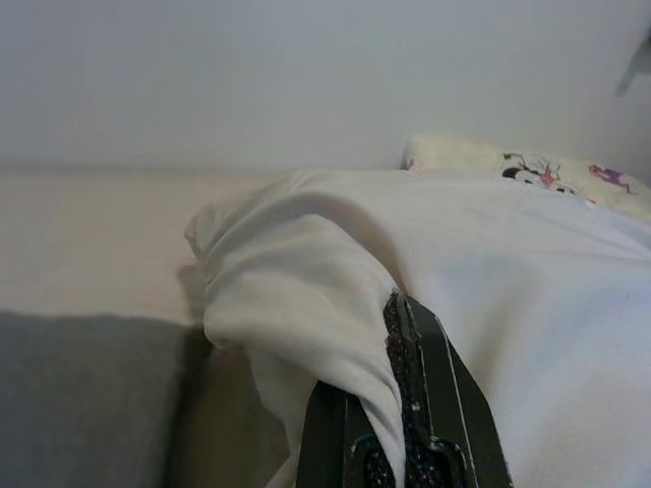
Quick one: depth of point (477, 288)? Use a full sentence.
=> Point (477, 288) sits 11.8 cm from the camera.
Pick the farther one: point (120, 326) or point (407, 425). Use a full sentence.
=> Between point (120, 326) and point (407, 425), the object deeper in the scene is point (120, 326).
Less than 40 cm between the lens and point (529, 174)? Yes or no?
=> no
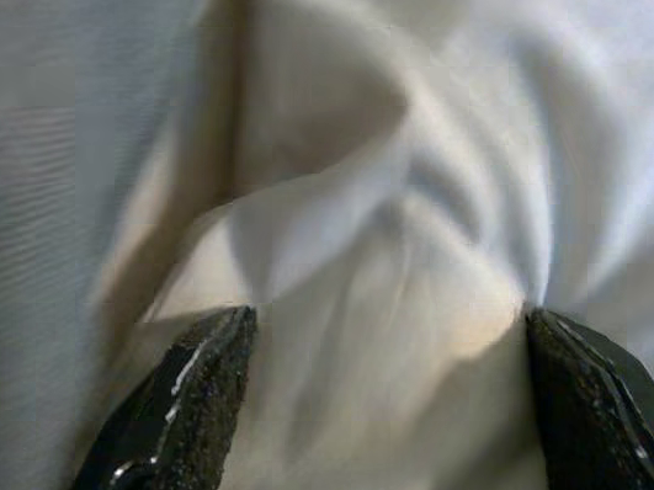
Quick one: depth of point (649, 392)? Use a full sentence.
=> Point (649, 392) sits 8.6 cm from the camera.
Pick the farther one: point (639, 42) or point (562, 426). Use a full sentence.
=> Between point (639, 42) and point (562, 426), the object deeper in the scene is point (639, 42).
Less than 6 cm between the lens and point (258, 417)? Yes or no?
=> no
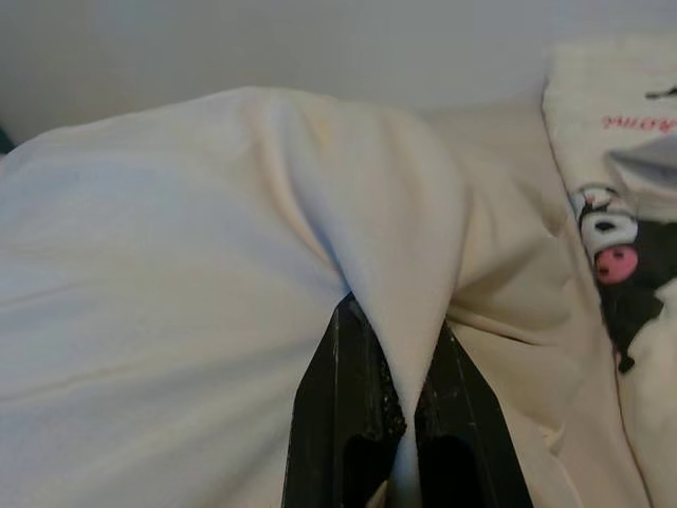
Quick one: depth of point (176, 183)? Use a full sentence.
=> Point (176, 183) sits 12.8 cm from the camera.
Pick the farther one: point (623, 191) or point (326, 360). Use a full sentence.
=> Between point (623, 191) and point (326, 360), the object deeper in the scene is point (623, 191).
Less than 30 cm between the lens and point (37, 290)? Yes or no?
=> yes
